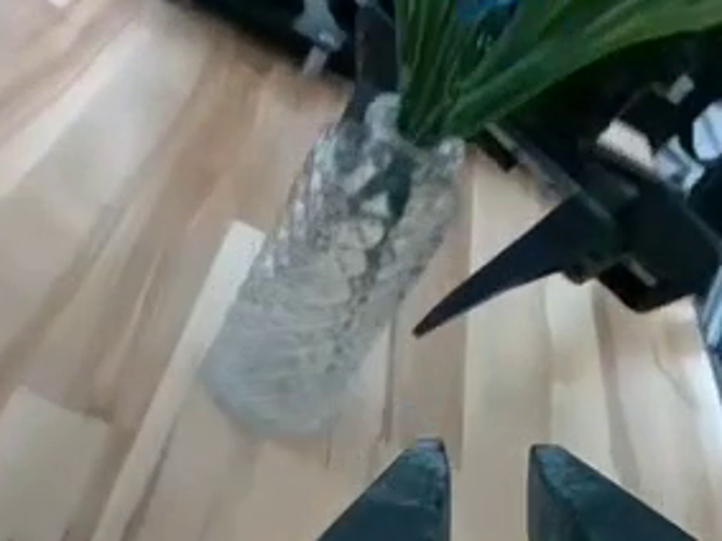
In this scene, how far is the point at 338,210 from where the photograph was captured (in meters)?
0.269

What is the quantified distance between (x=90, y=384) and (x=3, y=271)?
0.202ft

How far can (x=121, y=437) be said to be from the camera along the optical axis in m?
0.302

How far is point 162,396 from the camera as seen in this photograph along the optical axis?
0.323 meters

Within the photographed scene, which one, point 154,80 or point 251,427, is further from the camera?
point 154,80

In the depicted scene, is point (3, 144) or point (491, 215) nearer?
point (3, 144)

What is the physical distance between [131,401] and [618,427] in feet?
0.855

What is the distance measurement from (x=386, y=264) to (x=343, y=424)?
0.103 metres

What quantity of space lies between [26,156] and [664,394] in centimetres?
36.7

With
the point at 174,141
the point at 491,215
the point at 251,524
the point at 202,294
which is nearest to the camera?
the point at 251,524

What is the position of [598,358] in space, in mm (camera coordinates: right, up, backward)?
(140, -52, -478)

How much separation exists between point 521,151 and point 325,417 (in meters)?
0.134

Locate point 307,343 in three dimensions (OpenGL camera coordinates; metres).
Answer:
(-0.019, -0.027, -0.304)

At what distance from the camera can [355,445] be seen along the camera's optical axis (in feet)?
1.138

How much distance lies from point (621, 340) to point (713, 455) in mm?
89

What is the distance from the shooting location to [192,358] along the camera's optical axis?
13.54 inches

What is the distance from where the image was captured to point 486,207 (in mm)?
548

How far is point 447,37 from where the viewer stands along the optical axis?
0.228 metres

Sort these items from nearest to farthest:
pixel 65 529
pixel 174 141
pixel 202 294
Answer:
pixel 65 529
pixel 202 294
pixel 174 141

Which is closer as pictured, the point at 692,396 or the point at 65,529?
the point at 65,529

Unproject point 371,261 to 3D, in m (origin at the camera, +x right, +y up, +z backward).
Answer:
(0.004, 0.002, -0.276)

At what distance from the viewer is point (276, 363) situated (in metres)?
0.314

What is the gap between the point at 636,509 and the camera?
0.267 ft
